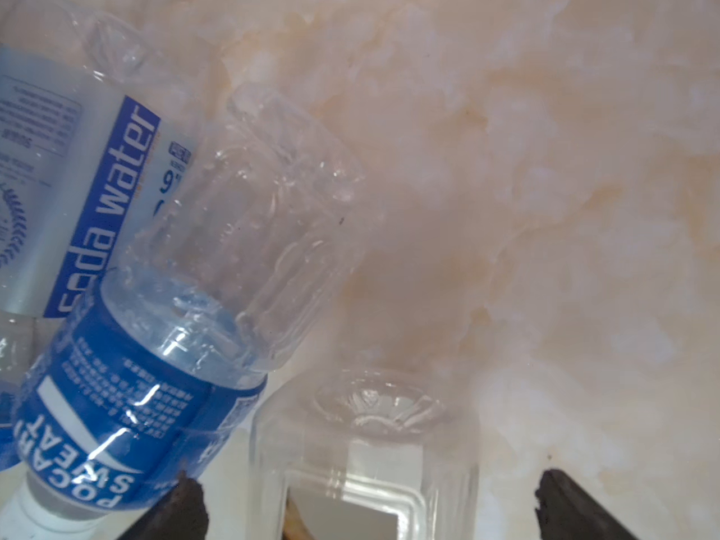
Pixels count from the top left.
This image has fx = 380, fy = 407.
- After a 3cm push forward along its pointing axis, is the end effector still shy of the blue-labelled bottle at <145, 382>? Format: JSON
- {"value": false}
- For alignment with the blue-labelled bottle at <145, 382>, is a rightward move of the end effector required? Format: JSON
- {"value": false}
